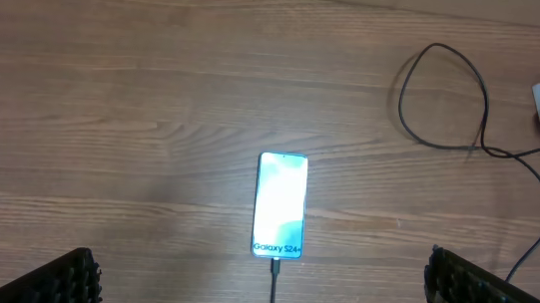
In this image, the depth of the phone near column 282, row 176 is roughly 19.8 inches.
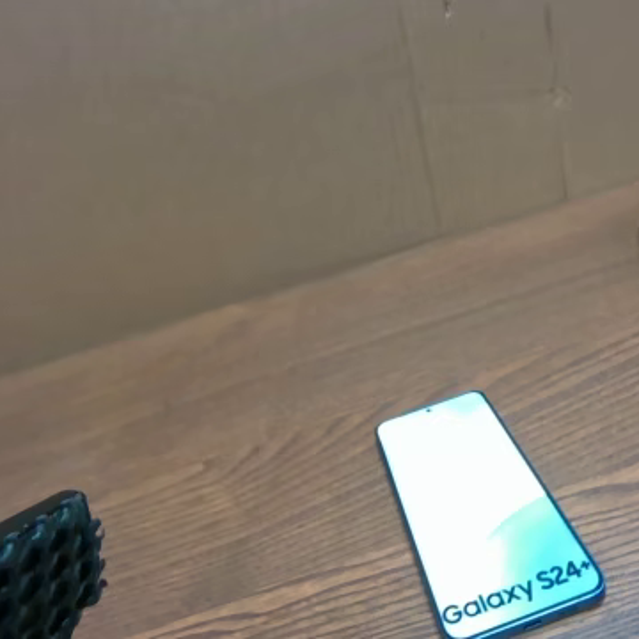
In this image, the depth of the phone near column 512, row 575 is roughly 10.3 inches.
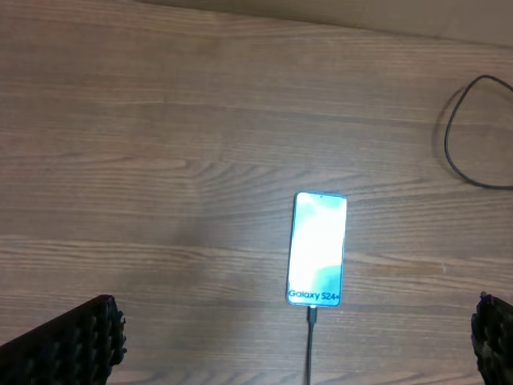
In this image, the depth of the phone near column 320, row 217 is roughly 19.8 inches.
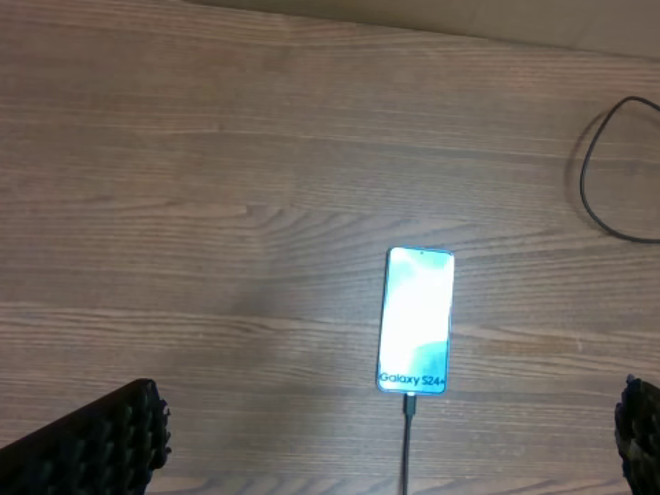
In this image, the depth of the phone is roughly 19.5 inches.
